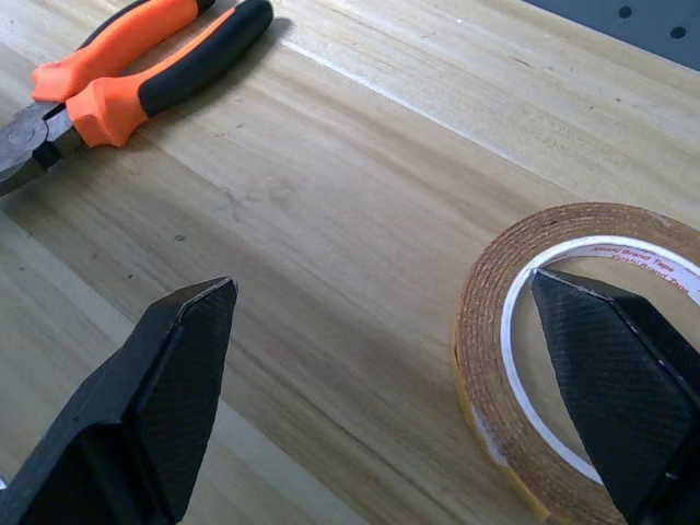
farther from viewpoint the surface at column 556, row 498 vs the surface at column 609, row 84 = the surface at column 609, row 84
less depth (the surface at column 248, row 339 vs the surface at column 591, row 184) = the surface at column 248, row 339
distance from the surface at column 609, row 84 to the surface at column 556, row 498 = 0.170 metres
the surface at column 15, row 101 distance from lens = 0.183 metres
shallower of the surface at column 177, row 357 and the surface at column 73, row 293 = the surface at column 177, row 357
the surface at column 591, row 184 → the surface at column 15, row 101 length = 0.238 metres
dist the surface at column 248, row 339 to the surface at column 177, row 357 = 0.063 metres
